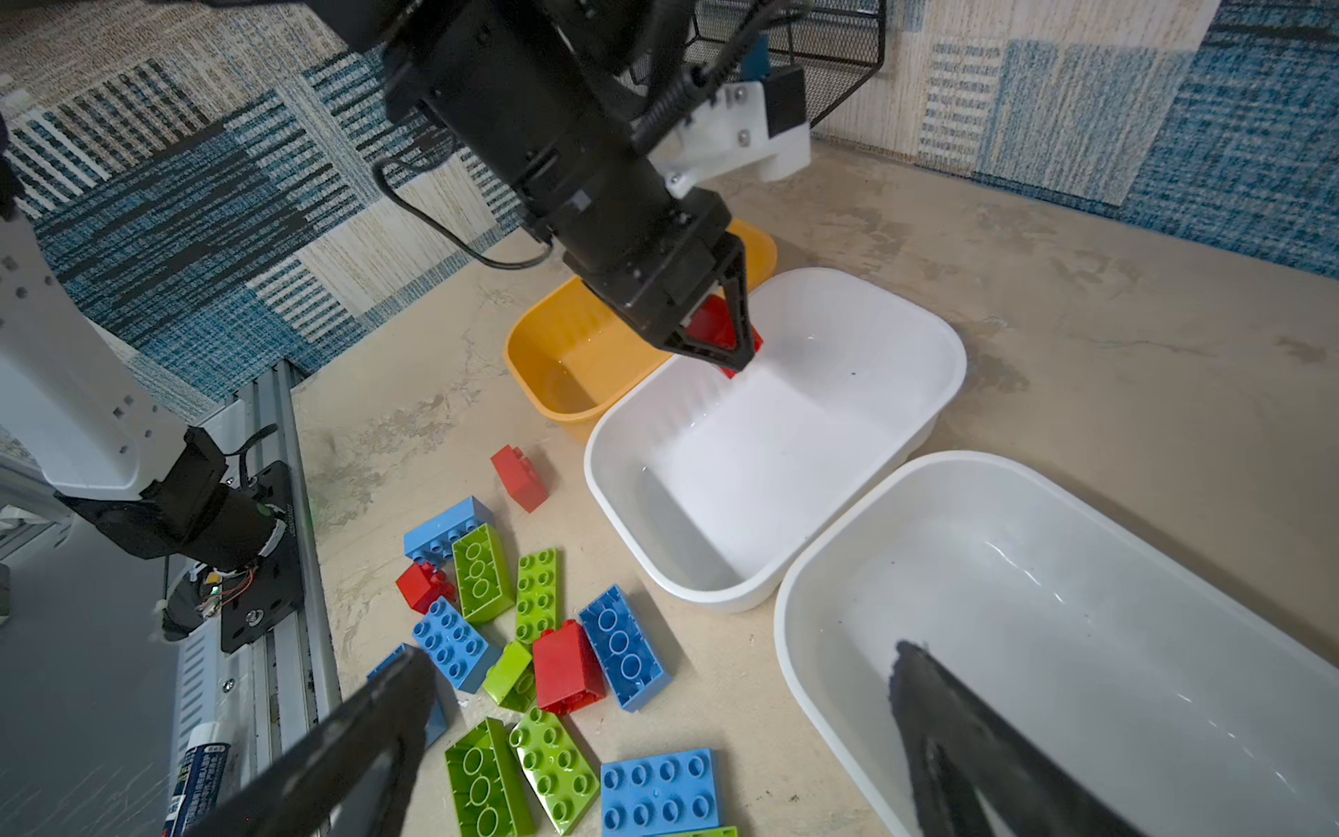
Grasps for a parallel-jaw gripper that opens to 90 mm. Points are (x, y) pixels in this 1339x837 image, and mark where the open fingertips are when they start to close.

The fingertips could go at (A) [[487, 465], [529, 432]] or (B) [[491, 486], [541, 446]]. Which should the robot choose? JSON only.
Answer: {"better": "B", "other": "misses"}

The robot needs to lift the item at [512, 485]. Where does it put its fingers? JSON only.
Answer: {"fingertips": [[504, 498], [548, 463]]}

